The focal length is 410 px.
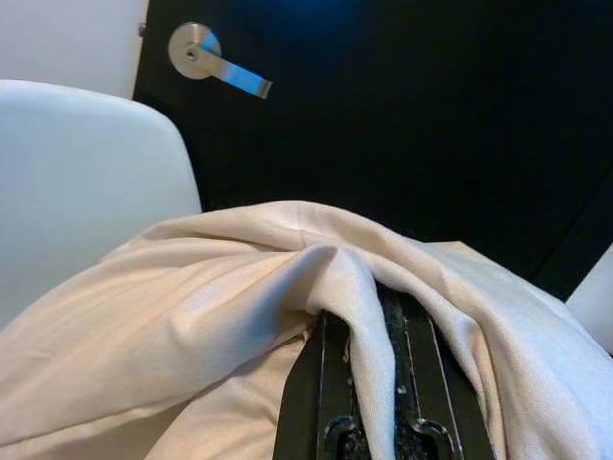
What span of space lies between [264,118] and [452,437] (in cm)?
56.0

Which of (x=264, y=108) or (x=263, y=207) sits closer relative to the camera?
(x=263, y=207)

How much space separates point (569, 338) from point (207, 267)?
0.302ft

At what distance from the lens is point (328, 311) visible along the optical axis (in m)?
0.08

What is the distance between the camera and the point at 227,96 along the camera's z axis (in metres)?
0.56

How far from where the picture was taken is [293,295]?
0.292ft

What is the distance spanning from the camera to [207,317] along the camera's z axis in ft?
0.29

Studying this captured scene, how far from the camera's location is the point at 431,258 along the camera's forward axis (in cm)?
9.4

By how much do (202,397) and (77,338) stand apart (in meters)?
0.05

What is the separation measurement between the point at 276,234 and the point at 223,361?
4.1 centimetres

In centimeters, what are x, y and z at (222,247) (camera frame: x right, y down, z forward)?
(-2.7, 0.6, 12.9)

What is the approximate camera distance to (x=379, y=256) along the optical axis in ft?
0.30

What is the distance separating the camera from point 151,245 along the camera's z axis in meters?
0.14

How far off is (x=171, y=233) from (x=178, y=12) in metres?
0.47

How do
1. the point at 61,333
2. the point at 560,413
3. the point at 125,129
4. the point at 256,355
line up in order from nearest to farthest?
the point at 560,413, the point at 256,355, the point at 61,333, the point at 125,129

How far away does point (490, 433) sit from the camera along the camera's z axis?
68 millimetres

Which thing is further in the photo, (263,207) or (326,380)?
(263,207)

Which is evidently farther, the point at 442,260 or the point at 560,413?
the point at 442,260

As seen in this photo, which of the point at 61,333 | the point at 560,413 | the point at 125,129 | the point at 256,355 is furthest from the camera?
the point at 125,129

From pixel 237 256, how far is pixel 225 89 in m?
0.49

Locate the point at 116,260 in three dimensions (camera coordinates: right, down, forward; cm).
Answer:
(-6.7, 1.1, 14.1)

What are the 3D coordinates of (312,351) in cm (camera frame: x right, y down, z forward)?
(0.1, 2.3, 7.7)

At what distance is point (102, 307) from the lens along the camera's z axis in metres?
0.12
